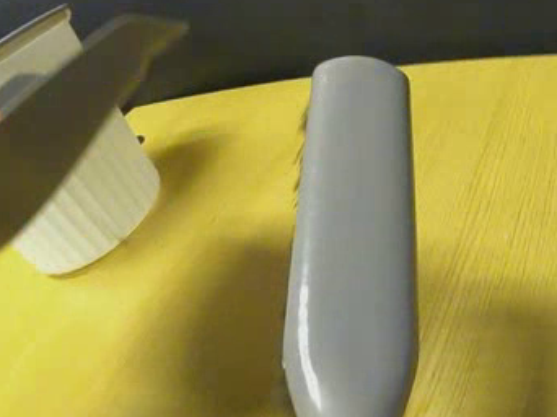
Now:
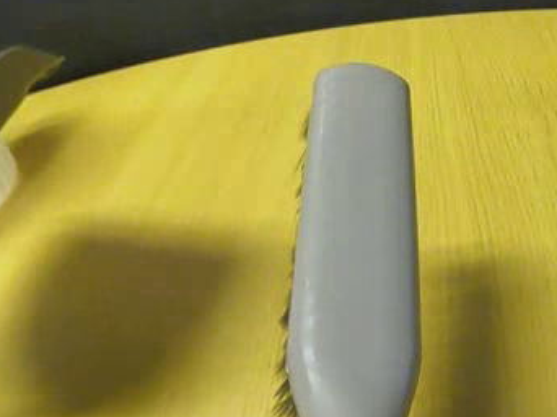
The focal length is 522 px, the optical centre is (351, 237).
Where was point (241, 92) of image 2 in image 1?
hidden
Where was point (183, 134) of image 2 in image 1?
hidden
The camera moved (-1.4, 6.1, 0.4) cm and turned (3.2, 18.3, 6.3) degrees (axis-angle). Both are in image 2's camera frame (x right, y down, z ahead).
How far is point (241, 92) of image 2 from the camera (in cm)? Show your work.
In image 1: hidden, so can't triangulate
Estimated depth ≈ 45.0 cm
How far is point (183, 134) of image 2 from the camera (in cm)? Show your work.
In image 1: hidden, so can't triangulate
Estimated depth ≈ 41.2 cm
